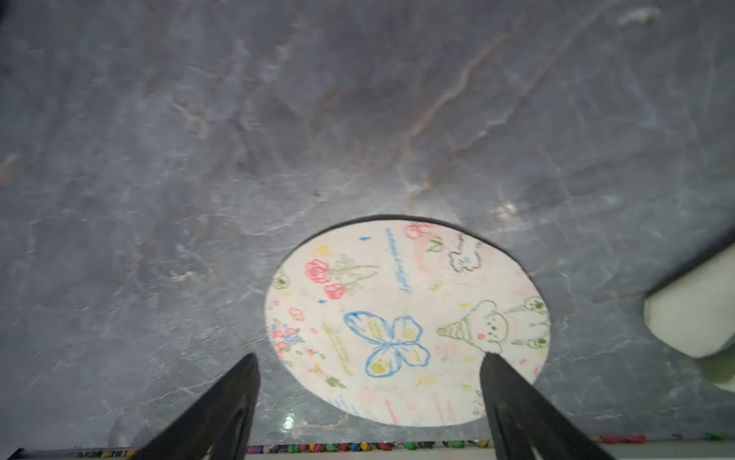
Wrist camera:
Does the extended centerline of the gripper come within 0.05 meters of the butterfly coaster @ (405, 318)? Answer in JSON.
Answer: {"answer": true}
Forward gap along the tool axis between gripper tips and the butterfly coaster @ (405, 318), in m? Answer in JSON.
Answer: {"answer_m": 0.057}
